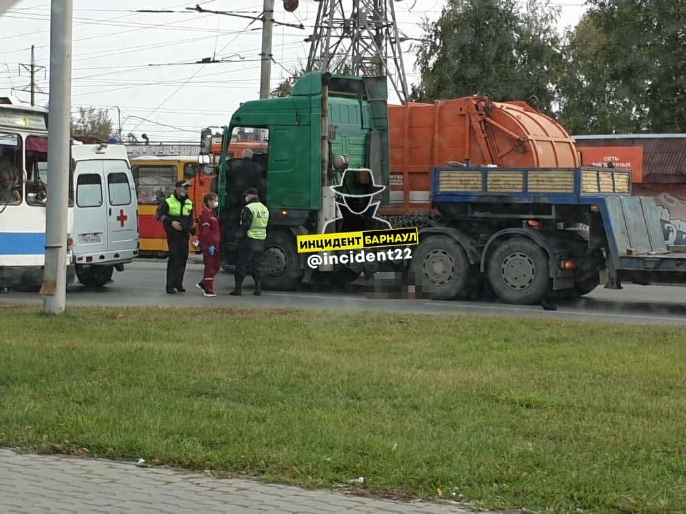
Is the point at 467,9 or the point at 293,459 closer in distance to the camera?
the point at 293,459

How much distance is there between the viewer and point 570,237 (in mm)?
16031

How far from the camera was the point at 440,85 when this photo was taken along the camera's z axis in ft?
87.9

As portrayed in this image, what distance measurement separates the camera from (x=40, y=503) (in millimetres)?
5797

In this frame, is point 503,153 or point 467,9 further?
point 467,9

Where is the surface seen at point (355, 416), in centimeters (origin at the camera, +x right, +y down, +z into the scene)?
(8, 109, 747)

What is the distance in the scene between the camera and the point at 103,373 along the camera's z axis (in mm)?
9062

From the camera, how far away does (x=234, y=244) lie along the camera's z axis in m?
17.9

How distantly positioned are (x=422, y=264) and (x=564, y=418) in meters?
9.34

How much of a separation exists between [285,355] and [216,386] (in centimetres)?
160

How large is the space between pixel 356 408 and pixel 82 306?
7.81 metres

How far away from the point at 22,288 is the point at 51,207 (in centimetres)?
542

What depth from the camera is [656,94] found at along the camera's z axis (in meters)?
26.1

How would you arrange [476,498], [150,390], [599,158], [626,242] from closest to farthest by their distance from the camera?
1. [476,498]
2. [150,390]
3. [626,242]
4. [599,158]

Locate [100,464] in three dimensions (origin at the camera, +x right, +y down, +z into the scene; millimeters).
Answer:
(-1463, 1251, 6617)

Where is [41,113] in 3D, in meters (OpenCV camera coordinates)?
(-4.64, -2.21, 16.86)

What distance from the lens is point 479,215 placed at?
54.0ft

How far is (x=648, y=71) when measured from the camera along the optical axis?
25.5 meters

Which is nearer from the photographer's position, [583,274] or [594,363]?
[594,363]

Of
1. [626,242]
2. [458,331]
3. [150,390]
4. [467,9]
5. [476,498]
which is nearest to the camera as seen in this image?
[476,498]

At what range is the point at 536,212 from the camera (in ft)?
52.4

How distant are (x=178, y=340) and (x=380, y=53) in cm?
1914

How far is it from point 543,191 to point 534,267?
1.11 meters
